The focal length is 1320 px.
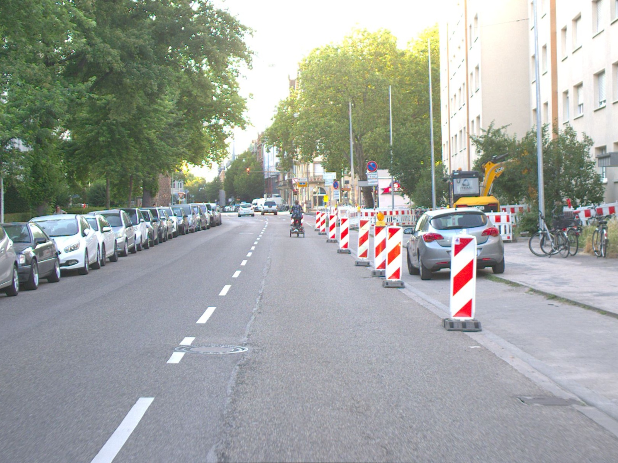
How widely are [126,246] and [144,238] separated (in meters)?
5.82

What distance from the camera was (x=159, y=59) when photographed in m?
54.5

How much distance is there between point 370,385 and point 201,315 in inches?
284

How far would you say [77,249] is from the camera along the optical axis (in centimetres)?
3094

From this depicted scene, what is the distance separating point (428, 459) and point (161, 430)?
76.2 inches

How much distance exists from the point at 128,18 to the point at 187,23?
4327 mm

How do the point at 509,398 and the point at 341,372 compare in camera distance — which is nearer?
the point at 509,398

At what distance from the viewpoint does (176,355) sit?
44.2 feet

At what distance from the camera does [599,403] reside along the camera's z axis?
34.3 ft

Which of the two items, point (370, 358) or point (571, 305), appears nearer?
point (370, 358)

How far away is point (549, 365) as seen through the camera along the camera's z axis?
13.0 metres

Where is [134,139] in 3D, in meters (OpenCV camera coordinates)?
(-9.51, -5.00, 72.22)

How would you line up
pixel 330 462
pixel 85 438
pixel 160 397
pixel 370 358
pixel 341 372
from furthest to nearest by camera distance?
1. pixel 370 358
2. pixel 341 372
3. pixel 160 397
4. pixel 85 438
5. pixel 330 462

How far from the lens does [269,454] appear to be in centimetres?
826

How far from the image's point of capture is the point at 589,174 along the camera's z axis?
4523cm

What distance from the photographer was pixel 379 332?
53.4 ft

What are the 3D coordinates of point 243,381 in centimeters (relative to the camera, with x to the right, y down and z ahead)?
(-57, 131, 1157)

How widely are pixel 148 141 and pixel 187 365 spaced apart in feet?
206

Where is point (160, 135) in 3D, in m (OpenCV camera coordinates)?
(-8.26, -5.32, 73.81)

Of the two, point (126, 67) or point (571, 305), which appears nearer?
point (571, 305)

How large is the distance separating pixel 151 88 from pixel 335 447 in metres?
52.3

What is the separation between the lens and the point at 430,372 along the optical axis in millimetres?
12422

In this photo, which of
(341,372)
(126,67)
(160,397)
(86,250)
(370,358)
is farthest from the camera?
(126,67)
